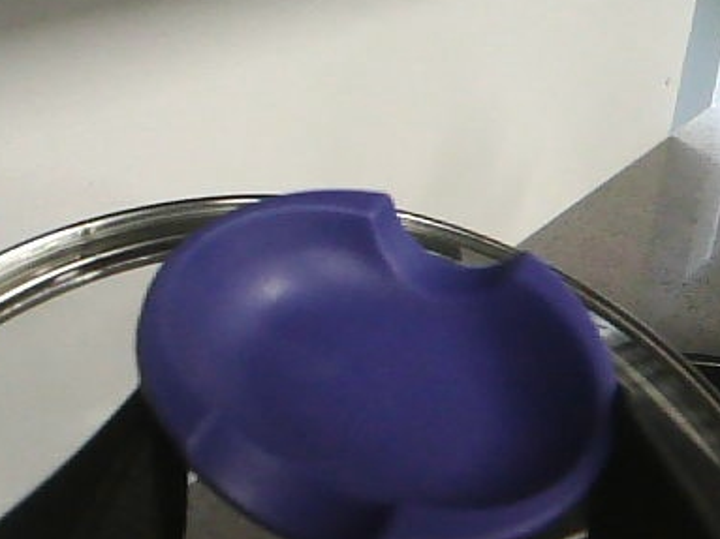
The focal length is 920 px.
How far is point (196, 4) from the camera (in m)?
0.394
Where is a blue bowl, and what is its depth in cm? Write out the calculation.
Position in the image: (378, 395)
Edge pixels: (149, 290), (596, 473)
Apparent size = √((596 − 149)² + (473 − 290)²) = 483 px
Real size ≈ 5.6 cm
Depth = focal length × real size ÷ apparent size = 920 × 5.6 ÷ 483 = 10.7 cm
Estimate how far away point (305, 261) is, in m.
0.129
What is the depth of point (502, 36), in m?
0.600
